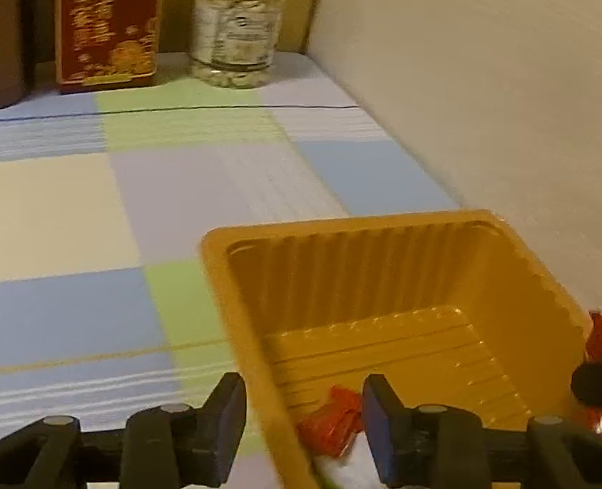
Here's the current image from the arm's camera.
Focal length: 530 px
Operator: quick check: the point at (x=184, y=157) or the point at (x=217, y=461) closer to cam?
Robot: the point at (x=217, y=461)
Operator: Is the point at (x=434, y=194) farther from the camera than the point at (x=157, y=395), or is it the other way around?
Robot: the point at (x=434, y=194)
Operator: Would you say the point at (x=307, y=381) sits under 20 cm away from the camera? (Y/N)
Robot: N
Operator: distance from camera to the point at (x=76, y=145), in centimetres? No need to be exact.
Robot: 44 cm
Operator: From the camera's point of view, is the point at (x=242, y=122) more than 100 cm away? (Y/N)
Robot: N
Operator: How far apart are the point at (x=217, y=461) and the point at (x=184, y=157) in real space, point to point, in centimetres? No need to be exact.
Robot: 39 cm
